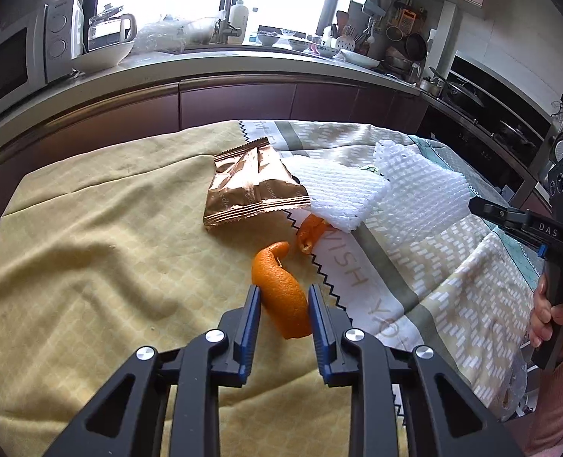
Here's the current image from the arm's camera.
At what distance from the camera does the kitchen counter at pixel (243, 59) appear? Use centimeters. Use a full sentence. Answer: The kitchen counter at pixel (243, 59) appears at a camera distance of 43.6 cm.
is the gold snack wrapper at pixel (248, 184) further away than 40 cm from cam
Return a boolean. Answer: false
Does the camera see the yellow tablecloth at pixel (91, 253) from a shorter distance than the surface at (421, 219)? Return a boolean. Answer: true
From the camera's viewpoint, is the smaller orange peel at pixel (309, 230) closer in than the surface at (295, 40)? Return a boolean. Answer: true
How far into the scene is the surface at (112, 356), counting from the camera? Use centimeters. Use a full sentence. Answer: In this image, the depth of the surface at (112, 356) is roughly 10.0 cm.
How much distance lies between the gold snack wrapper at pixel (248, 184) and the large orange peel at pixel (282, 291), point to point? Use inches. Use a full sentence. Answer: Taking depth into account, the gold snack wrapper at pixel (248, 184) and the large orange peel at pixel (282, 291) are 4.2 in apart.
